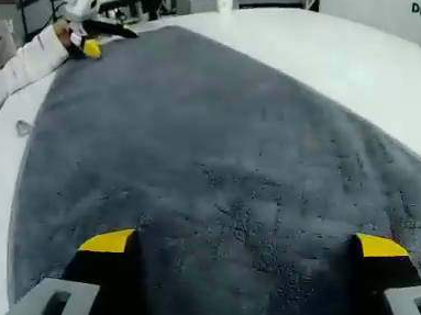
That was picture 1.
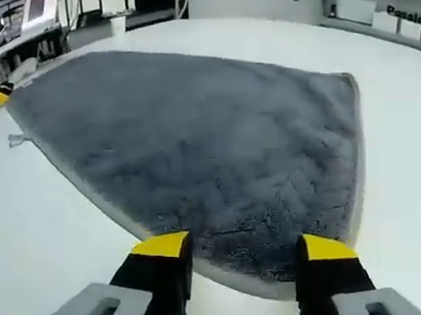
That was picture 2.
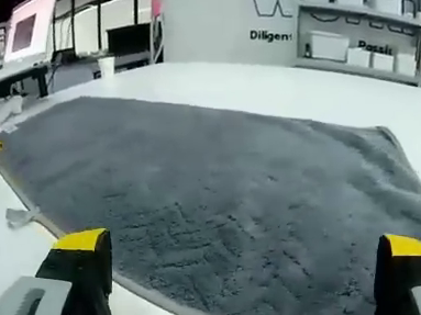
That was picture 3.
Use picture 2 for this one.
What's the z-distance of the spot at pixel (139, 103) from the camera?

~10.6 in.

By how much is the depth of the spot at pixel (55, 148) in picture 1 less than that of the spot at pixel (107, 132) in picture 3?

5.9 in.

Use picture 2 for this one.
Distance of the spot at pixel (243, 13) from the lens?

~96.5 in.

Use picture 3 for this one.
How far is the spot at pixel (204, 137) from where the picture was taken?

~12.3 in.

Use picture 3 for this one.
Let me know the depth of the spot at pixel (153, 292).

~4.8 in.

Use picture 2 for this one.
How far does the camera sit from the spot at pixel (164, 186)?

~6.3 in.

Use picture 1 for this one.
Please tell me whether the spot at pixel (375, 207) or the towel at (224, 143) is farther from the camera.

The towel at (224, 143).

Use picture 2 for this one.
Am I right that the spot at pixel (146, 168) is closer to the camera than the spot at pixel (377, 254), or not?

No.

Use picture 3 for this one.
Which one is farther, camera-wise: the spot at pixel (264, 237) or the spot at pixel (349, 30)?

The spot at pixel (349, 30).

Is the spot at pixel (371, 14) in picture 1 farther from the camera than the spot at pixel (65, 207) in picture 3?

Yes.

